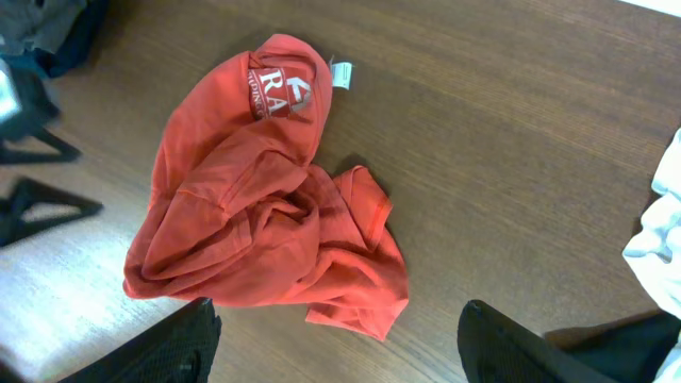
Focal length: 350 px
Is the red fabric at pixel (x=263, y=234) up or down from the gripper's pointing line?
Shift down.
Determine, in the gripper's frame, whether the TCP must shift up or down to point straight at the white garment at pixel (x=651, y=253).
It's down.
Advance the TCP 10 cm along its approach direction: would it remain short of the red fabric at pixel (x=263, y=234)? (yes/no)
yes
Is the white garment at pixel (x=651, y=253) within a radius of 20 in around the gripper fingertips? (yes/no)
yes
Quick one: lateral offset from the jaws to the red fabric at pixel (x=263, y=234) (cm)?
Just about 7.0 cm to the left.
